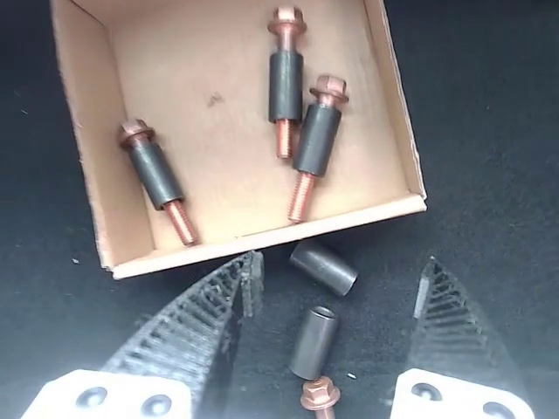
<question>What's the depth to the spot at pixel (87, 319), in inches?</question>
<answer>around 9.9in</answer>
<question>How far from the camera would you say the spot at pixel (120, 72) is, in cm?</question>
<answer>around 24.0cm</answer>
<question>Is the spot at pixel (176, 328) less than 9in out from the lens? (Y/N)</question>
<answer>Y</answer>
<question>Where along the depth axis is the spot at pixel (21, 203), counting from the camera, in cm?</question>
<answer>around 26.1cm</answer>
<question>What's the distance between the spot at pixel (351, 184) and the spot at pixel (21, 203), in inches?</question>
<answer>around 8.4in</answer>
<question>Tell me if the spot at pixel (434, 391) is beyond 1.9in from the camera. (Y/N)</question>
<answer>Y</answer>
